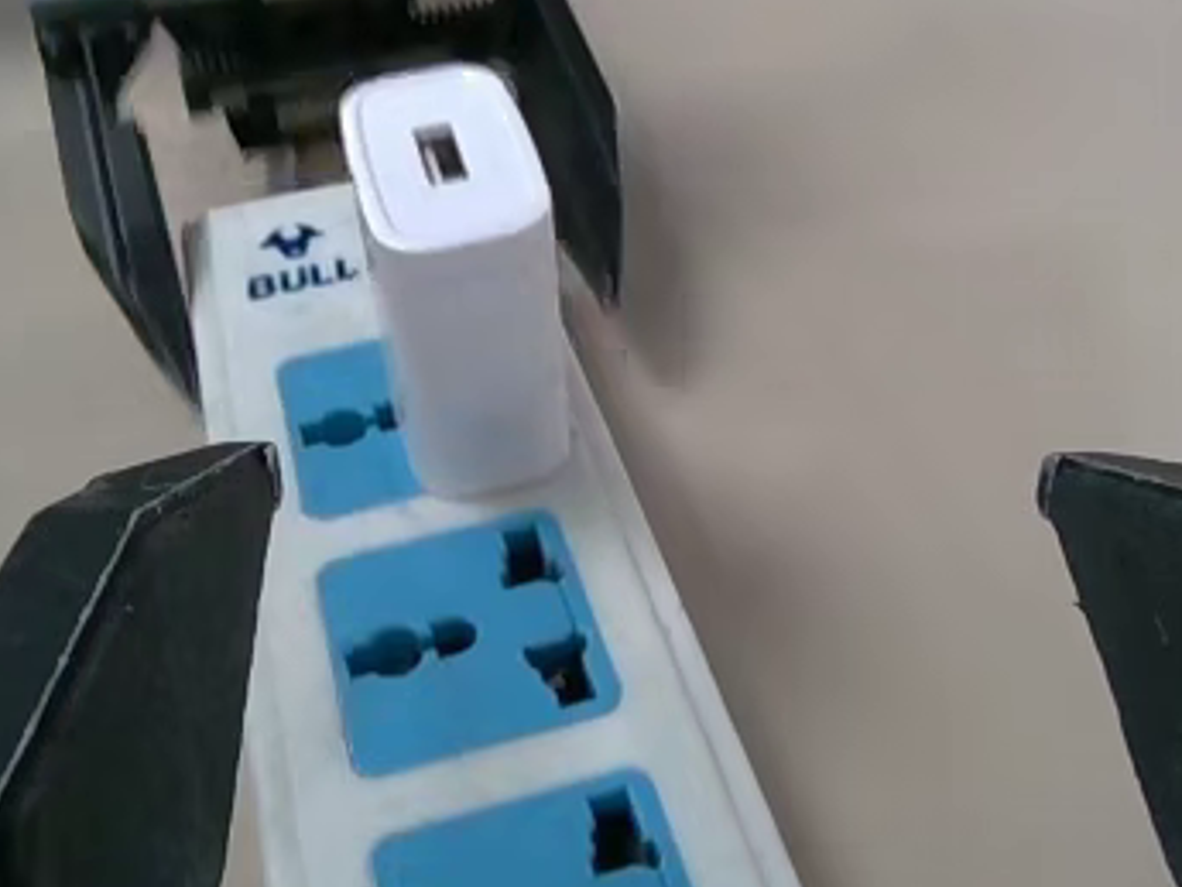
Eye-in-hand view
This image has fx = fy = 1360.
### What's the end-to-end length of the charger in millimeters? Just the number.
60

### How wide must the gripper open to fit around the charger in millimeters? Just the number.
23

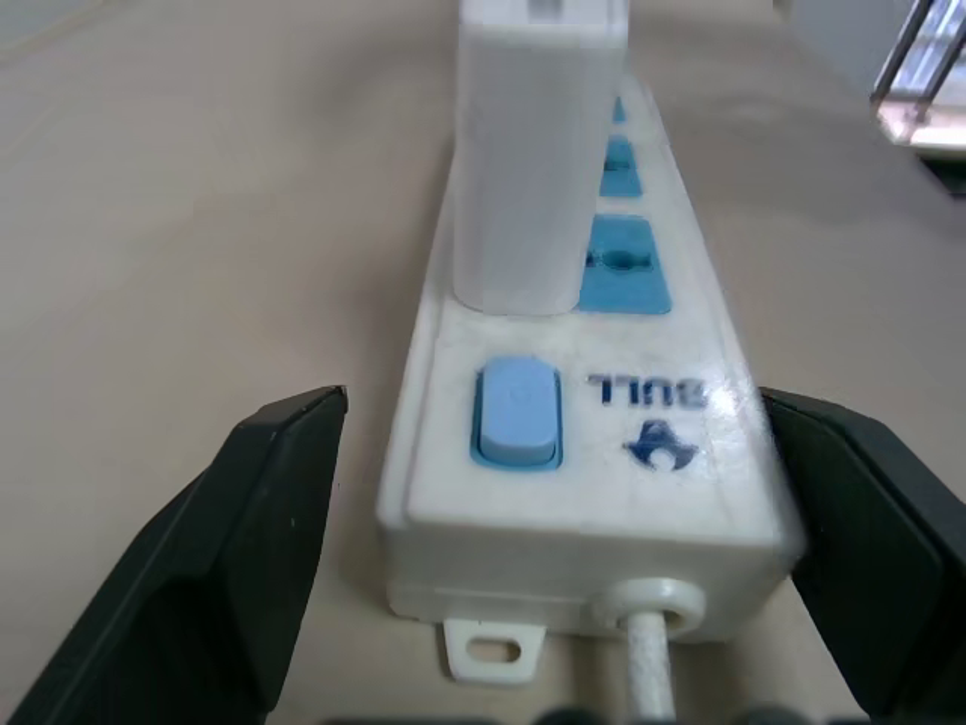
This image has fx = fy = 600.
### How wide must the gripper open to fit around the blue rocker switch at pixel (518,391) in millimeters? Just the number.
12

